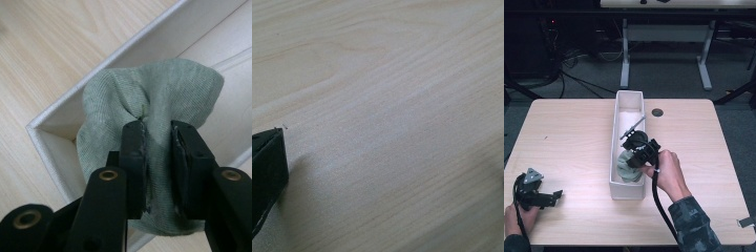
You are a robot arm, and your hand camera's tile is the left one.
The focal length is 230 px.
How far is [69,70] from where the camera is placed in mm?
260

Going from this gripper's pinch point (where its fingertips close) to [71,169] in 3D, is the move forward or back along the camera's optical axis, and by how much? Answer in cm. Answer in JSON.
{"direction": "forward", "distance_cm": 5.3}

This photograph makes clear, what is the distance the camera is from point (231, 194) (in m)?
0.06

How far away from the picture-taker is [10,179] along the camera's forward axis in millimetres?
243

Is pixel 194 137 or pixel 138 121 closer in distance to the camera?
pixel 194 137

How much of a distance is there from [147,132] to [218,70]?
172 mm

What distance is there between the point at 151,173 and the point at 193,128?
0.03 meters

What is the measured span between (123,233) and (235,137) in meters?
0.21

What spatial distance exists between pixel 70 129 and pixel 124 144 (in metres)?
0.12

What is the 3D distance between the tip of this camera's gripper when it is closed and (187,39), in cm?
14.7

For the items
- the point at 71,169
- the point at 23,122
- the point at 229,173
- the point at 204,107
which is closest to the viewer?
the point at 229,173

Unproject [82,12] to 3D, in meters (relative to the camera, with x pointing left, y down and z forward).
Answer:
(0.051, -0.133, 0.270)

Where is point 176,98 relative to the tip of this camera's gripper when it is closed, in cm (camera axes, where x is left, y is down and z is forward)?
(-1.0, -2.0, 0.1)

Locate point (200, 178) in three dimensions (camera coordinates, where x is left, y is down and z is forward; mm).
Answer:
(-25, 17, 75)

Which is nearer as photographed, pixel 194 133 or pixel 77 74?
pixel 194 133

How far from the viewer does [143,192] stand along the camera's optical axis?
0.255 ft

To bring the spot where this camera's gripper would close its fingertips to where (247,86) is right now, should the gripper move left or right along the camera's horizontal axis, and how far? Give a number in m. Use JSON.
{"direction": "right", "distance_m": 0.113}

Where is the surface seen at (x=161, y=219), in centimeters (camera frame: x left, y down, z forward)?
(-1.4, 3.7, 8.8)

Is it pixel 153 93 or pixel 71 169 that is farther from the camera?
pixel 71 169

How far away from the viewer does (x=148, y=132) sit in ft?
0.33

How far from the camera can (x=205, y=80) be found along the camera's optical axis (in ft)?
0.37

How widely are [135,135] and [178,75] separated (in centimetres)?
4.0

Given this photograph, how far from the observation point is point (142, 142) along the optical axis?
0.09 m

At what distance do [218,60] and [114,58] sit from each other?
142 millimetres

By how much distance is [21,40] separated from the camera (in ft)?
0.88

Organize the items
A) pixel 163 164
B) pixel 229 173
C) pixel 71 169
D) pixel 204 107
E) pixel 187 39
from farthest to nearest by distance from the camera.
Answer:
pixel 187 39, pixel 71 169, pixel 204 107, pixel 163 164, pixel 229 173

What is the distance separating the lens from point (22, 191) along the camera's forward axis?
240mm
